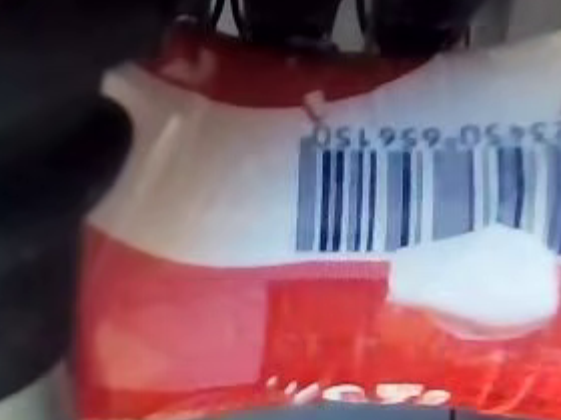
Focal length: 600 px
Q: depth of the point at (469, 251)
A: 0.077m.
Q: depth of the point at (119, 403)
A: 0.075m.
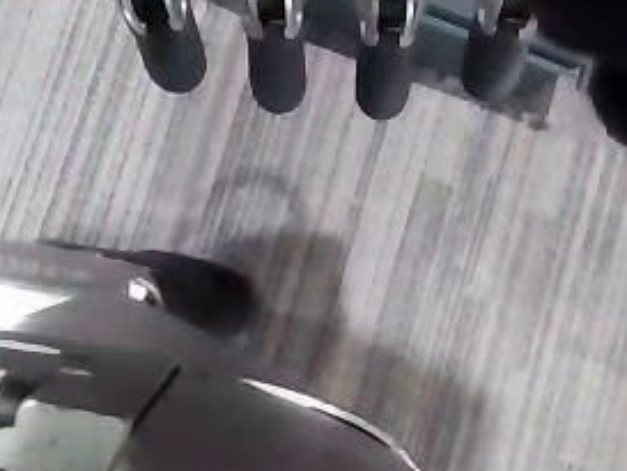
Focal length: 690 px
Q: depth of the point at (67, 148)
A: 0.579m.
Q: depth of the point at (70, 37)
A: 0.586m.
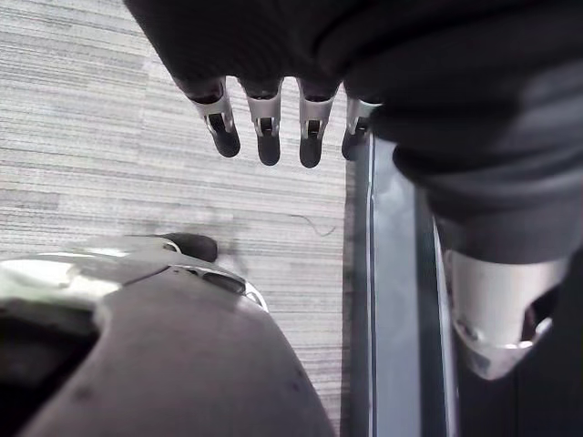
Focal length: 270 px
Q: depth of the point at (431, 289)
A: 0.539m.
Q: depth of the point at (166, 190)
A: 0.569m.
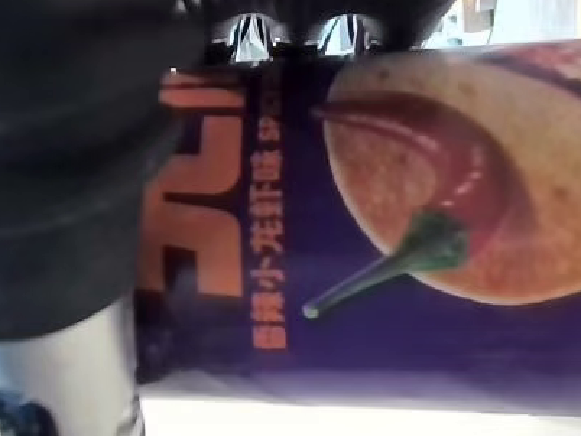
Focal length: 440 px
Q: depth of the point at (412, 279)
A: 0.080m.
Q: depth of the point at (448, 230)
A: 0.080m.
